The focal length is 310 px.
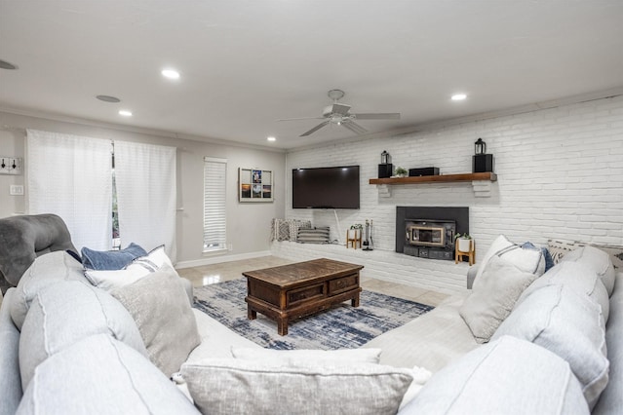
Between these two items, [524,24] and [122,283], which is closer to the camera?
[122,283]

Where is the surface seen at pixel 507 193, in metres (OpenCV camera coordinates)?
(2.54, -0.18, 4.04)

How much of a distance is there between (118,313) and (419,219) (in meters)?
4.45

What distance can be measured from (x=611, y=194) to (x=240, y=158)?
5558 mm

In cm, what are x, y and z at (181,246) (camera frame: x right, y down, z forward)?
(-230, 70, 550)

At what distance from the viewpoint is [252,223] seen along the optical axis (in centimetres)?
648

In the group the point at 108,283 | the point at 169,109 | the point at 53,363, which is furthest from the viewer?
the point at 169,109

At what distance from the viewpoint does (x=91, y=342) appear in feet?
2.21

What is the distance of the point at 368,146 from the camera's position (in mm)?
5539

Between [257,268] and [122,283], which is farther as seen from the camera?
[257,268]

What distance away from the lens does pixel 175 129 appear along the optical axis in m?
5.00

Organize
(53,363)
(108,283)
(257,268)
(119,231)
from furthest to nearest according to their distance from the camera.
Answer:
(257,268)
(119,231)
(108,283)
(53,363)

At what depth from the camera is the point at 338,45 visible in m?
2.31

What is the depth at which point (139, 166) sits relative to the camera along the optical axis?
487 centimetres

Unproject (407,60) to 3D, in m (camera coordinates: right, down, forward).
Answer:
(0.79, -1.22, 2.57)

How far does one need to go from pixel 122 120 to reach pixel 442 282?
503 cm

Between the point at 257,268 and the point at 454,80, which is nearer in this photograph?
the point at 454,80

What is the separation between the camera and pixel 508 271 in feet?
5.94

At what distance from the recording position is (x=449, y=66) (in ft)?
8.82

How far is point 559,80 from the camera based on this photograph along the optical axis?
300cm

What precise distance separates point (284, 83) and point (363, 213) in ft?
10.4

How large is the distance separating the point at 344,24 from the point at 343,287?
2426 mm

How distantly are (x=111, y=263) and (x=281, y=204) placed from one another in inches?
210
